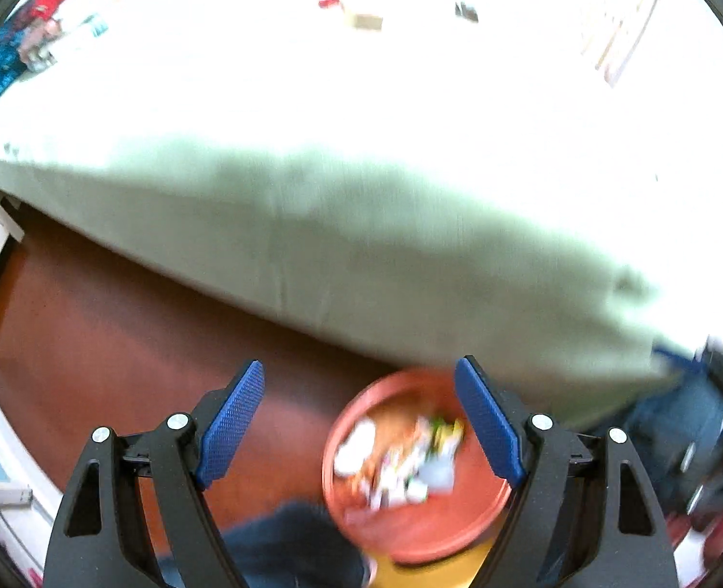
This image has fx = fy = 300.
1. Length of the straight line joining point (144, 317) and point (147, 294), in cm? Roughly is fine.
approximately 6 centimetres
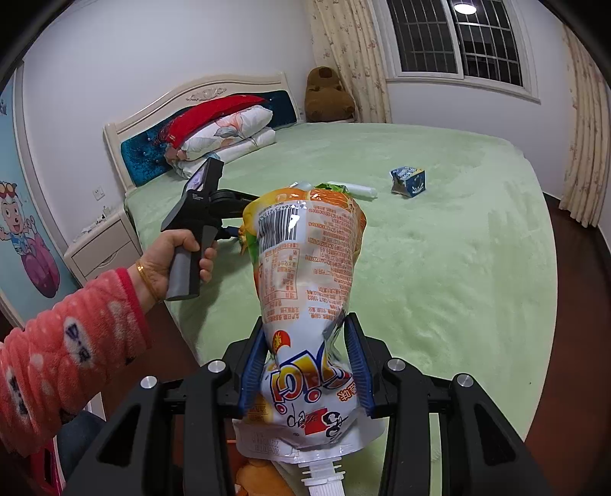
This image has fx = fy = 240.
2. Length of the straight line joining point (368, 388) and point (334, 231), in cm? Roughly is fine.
approximately 7 centimetres
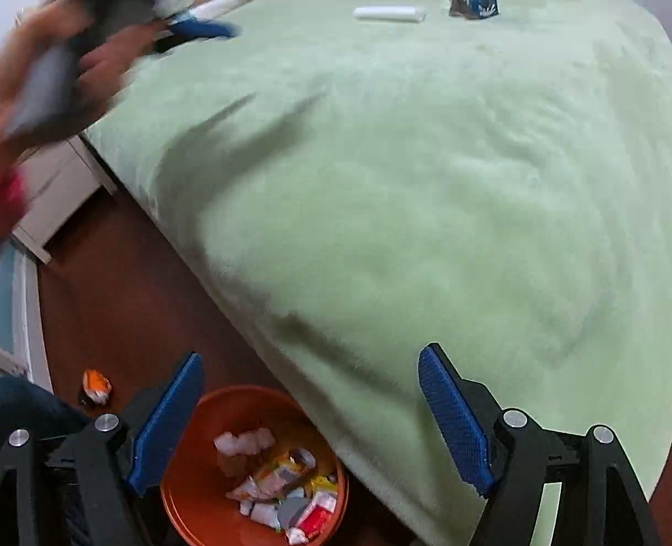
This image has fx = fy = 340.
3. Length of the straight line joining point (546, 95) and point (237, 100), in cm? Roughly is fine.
approximately 29 centimetres
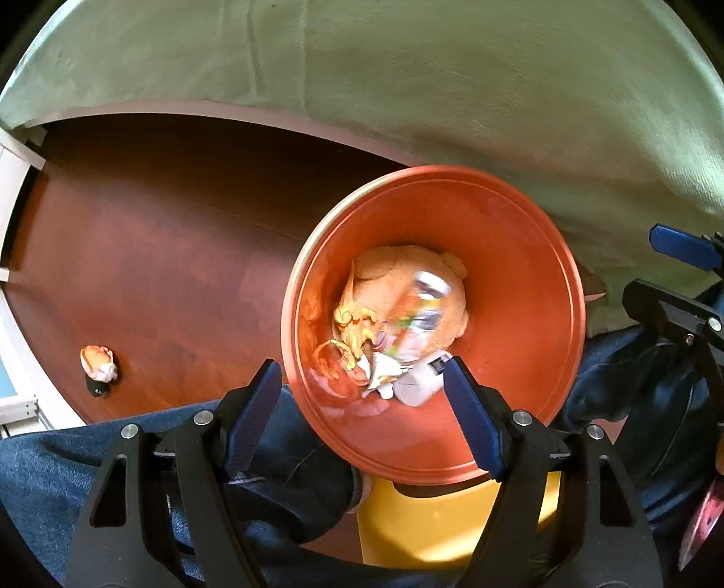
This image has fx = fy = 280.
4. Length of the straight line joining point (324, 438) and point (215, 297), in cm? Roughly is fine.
approximately 36 centimetres
